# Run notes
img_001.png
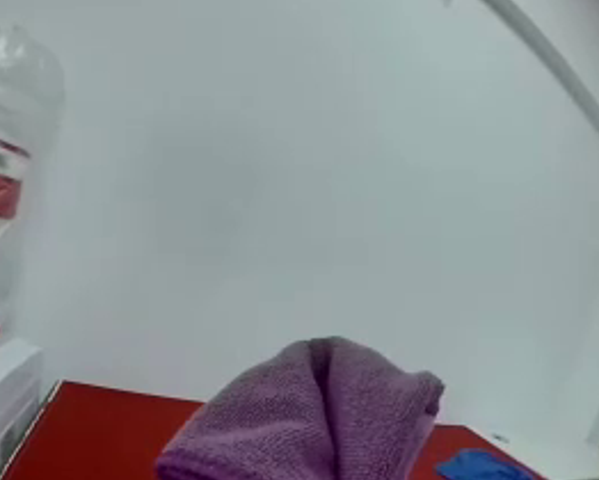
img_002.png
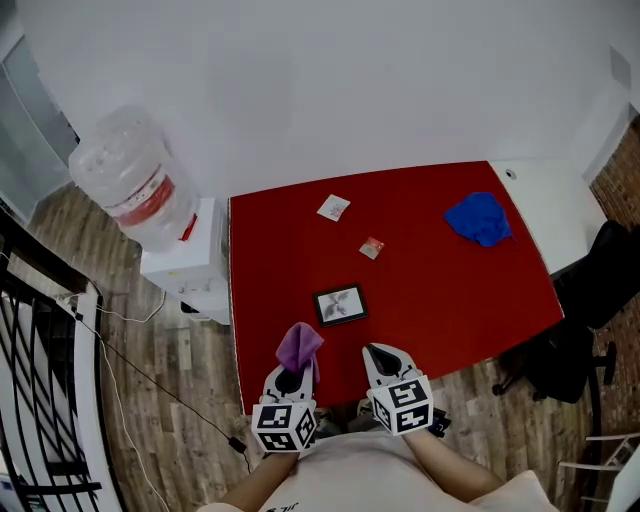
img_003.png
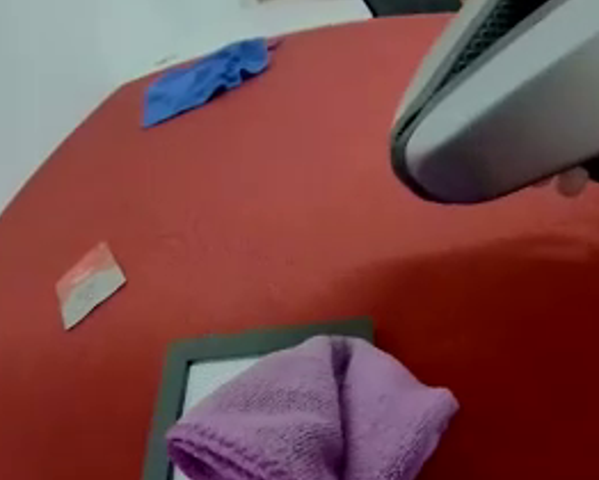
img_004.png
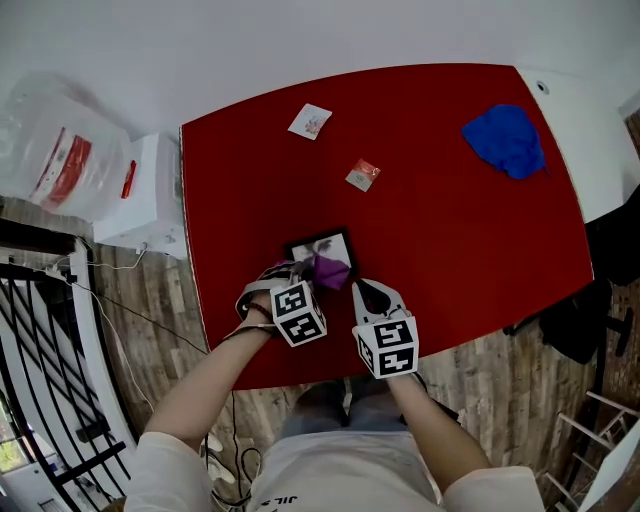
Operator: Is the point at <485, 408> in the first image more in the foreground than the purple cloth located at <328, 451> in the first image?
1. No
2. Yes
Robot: 1
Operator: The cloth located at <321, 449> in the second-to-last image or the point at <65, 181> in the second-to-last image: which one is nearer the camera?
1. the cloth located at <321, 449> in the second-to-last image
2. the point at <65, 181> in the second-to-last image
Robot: 1
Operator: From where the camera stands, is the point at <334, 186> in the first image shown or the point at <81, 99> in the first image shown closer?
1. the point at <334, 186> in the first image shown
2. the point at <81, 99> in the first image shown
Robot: 2
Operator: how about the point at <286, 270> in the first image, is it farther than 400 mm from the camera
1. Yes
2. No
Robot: 1
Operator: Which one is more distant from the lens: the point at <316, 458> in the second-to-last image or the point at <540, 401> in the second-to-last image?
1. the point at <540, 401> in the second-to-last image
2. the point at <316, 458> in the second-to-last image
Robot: 1
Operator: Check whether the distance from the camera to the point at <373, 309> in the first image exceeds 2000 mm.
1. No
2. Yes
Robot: 1
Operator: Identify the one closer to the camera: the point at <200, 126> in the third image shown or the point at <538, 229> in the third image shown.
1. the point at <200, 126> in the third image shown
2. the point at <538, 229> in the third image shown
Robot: 2
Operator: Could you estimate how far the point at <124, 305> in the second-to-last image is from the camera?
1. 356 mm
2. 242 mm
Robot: 2
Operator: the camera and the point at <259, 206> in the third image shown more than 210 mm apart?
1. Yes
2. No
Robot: 1
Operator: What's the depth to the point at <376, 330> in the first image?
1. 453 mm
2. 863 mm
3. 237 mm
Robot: 2
